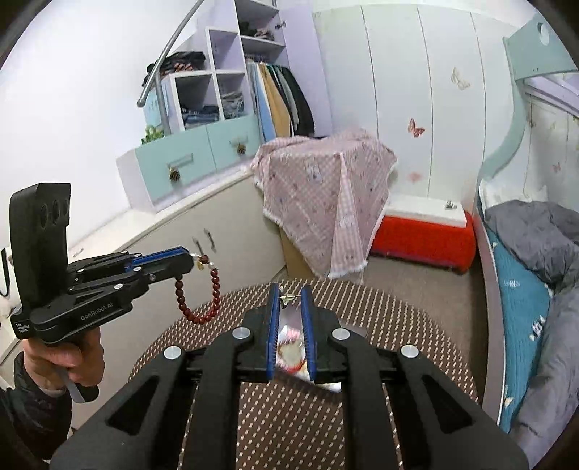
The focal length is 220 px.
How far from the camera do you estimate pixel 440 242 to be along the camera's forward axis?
1157mm

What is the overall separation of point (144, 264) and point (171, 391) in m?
0.132

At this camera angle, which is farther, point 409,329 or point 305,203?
point 305,203

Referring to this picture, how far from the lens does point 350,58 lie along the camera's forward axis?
113.8 cm

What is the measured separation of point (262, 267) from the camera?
51.85 inches

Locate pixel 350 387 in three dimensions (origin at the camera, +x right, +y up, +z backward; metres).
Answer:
(0.018, -0.044, -0.053)

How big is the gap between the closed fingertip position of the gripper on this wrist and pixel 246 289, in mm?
348

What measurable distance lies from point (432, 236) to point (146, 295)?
1.522m

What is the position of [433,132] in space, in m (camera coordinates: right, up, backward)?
(0.959, 0.685, -1.139)

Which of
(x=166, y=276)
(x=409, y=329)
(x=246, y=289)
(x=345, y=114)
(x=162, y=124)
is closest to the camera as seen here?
(x=166, y=276)

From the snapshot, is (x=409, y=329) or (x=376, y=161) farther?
(x=376, y=161)

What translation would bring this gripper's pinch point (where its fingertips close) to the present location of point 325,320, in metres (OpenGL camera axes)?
(0.014, 0.001, 0.039)

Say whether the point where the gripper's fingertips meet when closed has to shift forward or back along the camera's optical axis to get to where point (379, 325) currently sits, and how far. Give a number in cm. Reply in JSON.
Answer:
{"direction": "forward", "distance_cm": 19.5}

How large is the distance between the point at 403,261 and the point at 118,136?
194.9 cm

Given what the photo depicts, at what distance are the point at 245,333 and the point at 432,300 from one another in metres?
1.375

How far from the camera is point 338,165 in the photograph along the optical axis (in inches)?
35.84

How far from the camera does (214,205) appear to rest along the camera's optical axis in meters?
0.946

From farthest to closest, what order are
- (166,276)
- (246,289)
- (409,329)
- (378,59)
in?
(378,59)
(246,289)
(409,329)
(166,276)

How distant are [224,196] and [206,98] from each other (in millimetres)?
556

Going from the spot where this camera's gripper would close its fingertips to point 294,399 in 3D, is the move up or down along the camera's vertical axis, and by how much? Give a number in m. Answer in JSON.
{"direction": "down", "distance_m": 0.187}

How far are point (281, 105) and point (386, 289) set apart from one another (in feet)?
4.226

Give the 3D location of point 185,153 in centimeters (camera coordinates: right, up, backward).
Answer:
(-45.4, 36.4, -85.9)

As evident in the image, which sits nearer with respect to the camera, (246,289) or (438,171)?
(246,289)

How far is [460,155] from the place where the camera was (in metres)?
1.095

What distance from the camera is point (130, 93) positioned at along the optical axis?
812 mm

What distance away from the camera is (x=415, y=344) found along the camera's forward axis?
0.275 metres

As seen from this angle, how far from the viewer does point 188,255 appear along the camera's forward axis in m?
0.176
